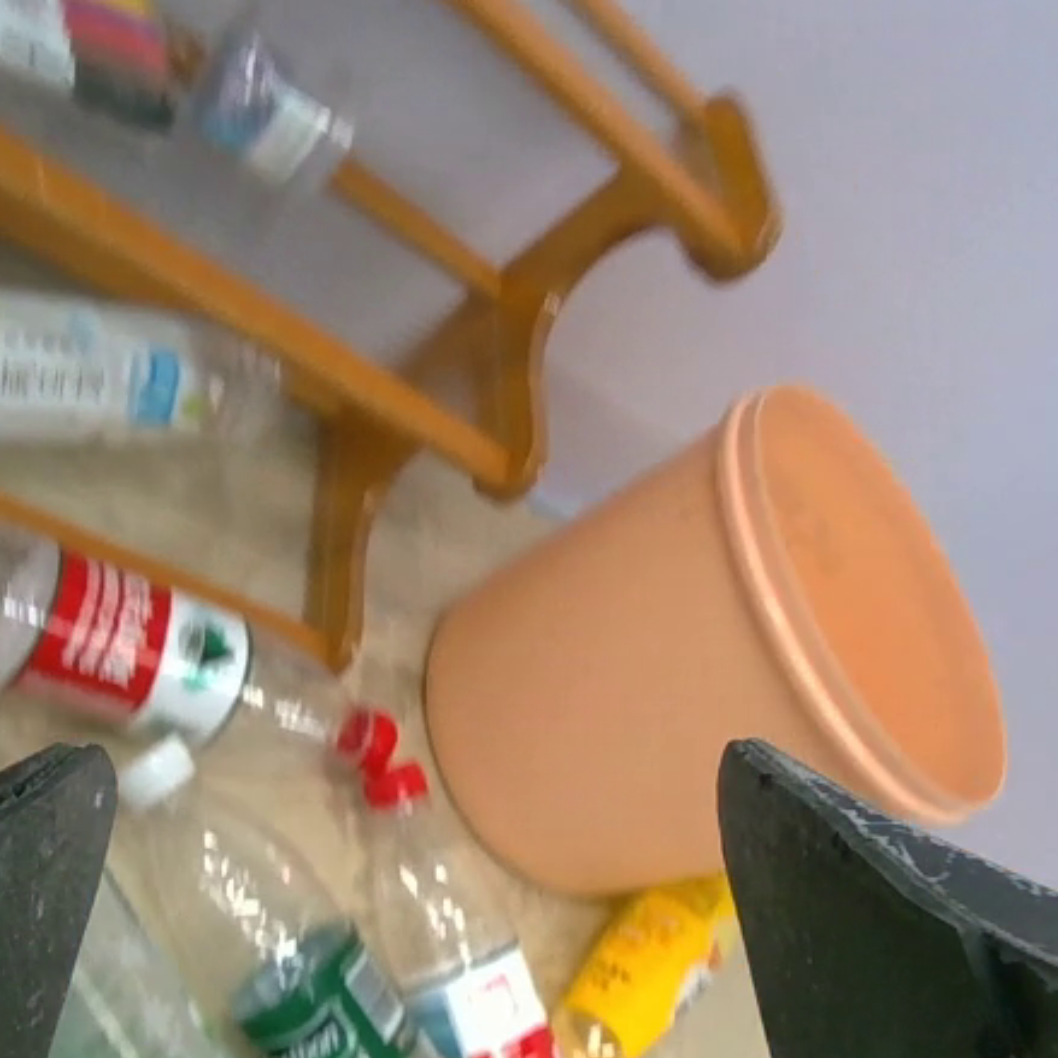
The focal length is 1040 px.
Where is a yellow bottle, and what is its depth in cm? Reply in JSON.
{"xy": [656, 953], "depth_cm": 58.3}
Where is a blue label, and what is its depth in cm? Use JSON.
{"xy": [153, 398], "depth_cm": 46.3}
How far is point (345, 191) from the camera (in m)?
0.49
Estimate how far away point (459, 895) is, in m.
0.52
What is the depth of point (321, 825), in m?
0.53
